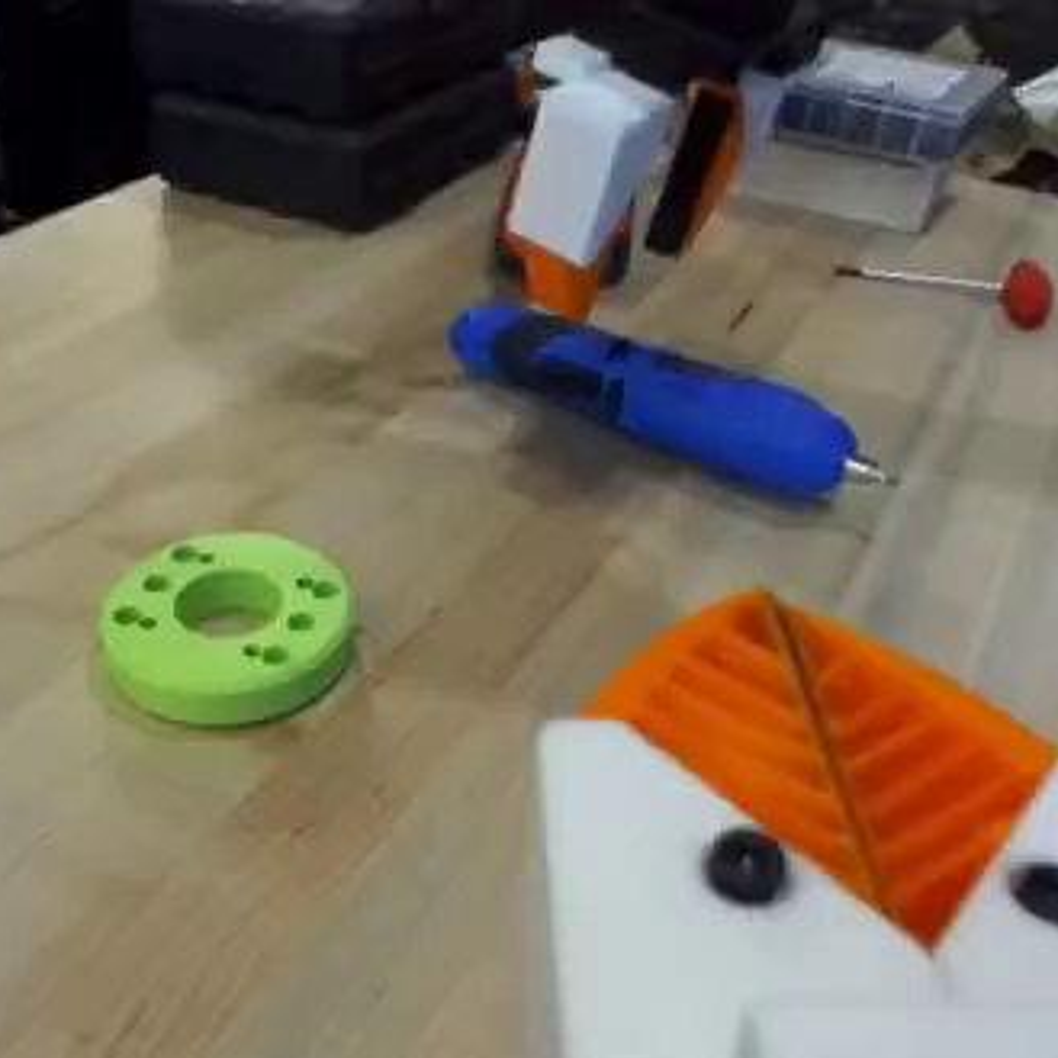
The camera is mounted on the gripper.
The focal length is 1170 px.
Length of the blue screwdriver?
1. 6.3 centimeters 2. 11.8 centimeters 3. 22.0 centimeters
3
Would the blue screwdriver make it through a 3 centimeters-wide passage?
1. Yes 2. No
2
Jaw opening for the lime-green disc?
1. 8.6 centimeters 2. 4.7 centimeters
1
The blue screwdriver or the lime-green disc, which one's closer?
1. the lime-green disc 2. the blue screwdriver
1
